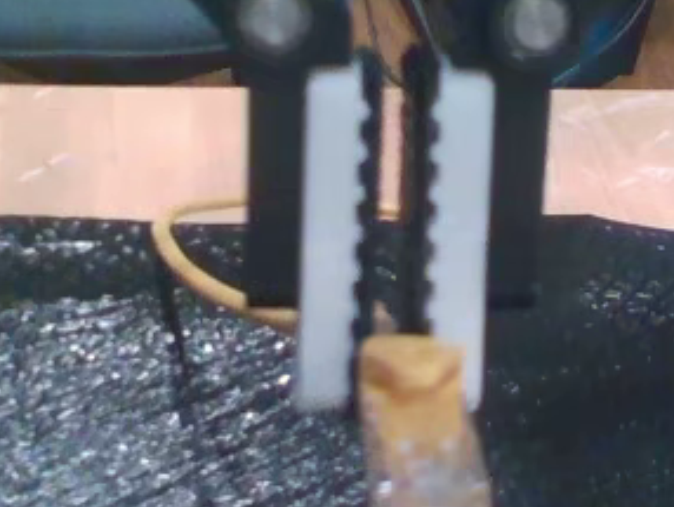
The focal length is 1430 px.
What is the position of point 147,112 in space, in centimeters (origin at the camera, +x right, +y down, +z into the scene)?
(-9.0, -6.7, 69.6)

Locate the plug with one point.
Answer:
(425, 472)

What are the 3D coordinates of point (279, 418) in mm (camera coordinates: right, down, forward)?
(-19, 54, 471)

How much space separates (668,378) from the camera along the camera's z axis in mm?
495

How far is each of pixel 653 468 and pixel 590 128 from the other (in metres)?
0.280

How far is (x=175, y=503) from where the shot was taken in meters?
0.445

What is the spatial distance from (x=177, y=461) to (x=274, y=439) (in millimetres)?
32

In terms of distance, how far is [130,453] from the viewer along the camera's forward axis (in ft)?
1.498

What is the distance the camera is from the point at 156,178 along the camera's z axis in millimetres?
665

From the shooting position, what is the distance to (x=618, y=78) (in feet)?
6.641

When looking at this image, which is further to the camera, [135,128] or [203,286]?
[135,128]

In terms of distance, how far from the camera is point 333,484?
0.454 meters

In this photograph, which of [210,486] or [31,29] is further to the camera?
[31,29]

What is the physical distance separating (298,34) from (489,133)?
25 millimetres

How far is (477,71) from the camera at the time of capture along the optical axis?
172 mm

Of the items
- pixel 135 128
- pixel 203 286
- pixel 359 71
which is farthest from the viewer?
pixel 135 128

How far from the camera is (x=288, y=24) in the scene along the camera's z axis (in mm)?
167

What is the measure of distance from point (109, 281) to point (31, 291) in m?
0.026
